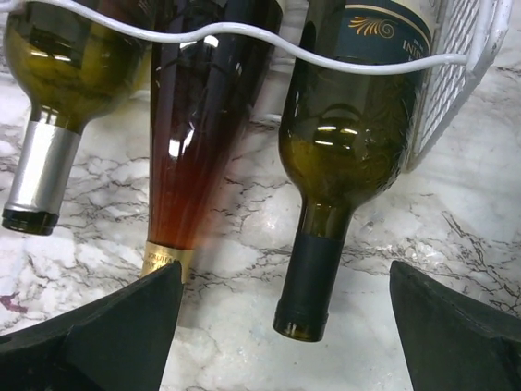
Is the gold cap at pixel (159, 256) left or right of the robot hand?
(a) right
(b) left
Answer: b
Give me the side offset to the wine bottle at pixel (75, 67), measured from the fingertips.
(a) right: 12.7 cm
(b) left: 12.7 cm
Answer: b
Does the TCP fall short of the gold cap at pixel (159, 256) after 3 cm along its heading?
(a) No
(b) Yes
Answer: b
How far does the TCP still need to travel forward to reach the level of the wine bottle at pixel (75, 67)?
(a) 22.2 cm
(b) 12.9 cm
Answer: b
